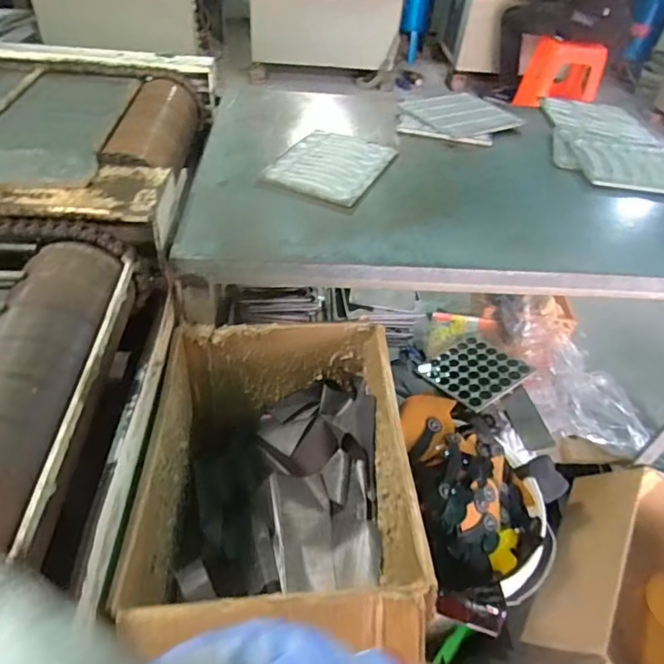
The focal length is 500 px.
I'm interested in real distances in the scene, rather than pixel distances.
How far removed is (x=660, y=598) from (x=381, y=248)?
943mm

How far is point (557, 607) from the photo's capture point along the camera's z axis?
3.269 ft

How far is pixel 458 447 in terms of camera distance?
3.040 ft

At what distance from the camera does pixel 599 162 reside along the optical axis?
0.893m

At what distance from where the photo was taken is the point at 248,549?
2.373 feet

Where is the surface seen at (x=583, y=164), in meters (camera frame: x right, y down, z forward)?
(0.444, -0.295, 0.889)

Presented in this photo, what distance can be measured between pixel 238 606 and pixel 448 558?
48.4cm

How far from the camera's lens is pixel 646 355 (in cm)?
184.8

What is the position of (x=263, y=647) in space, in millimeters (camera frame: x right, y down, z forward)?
(-32, 144, 231)

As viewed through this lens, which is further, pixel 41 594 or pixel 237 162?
pixel 237 162

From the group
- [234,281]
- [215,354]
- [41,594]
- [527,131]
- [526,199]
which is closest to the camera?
[41,594]

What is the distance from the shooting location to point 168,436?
0.618 metres

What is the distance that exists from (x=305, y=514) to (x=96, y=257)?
44.8cm

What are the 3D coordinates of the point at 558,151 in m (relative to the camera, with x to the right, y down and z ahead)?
(0.416, -0.332, 0.928)

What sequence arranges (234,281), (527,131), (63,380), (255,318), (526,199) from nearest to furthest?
(63,380) → (234,281) → (526,199) → (527,131) → (255,318)

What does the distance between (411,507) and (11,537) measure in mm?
371

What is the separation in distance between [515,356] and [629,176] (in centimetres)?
48.8

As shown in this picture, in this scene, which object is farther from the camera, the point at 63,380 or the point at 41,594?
the point at 63,380

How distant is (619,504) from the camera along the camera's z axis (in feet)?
3.291

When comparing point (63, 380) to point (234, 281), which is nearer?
point (63, 380)

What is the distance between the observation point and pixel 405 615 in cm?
46.4

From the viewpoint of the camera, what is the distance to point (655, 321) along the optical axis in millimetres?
1795

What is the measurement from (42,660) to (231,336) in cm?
55.1
